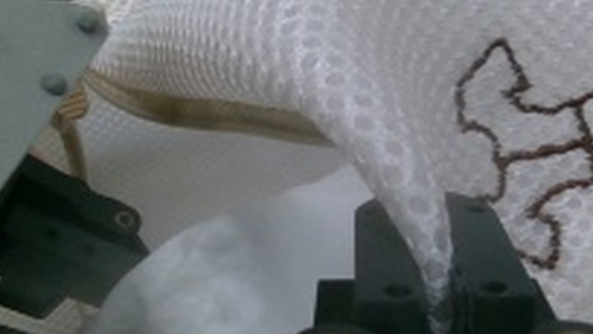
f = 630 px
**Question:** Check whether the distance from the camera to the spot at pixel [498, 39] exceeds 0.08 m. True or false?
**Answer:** True

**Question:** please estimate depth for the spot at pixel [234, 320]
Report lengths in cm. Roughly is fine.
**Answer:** Roughly 15 cm from the viewpoint.

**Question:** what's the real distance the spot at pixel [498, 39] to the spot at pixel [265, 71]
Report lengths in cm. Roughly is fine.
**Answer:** Roughly 7 cm.

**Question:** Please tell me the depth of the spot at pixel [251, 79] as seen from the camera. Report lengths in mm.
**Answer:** About 116 mm.

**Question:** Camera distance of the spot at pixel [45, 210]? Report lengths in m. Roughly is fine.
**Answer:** 0.18 m, roughly.

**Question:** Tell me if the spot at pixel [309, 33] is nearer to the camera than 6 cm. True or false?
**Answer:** False

